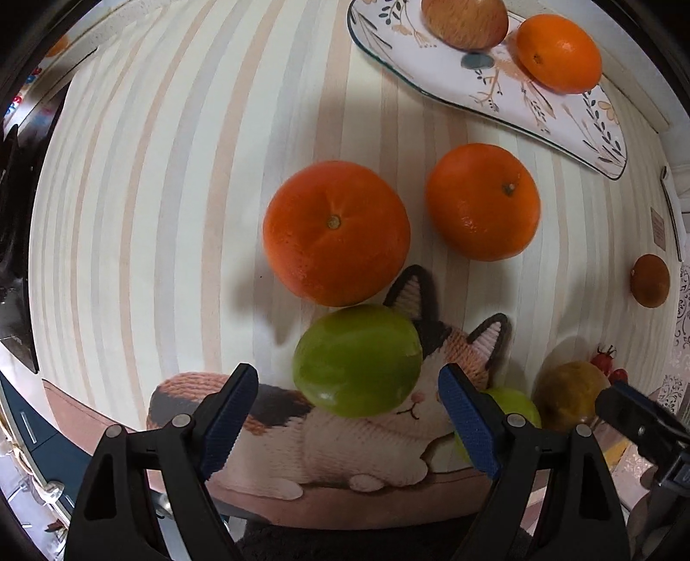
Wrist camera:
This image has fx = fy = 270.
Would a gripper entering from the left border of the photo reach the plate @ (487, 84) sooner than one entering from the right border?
No.

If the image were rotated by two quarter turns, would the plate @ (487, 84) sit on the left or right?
Left.

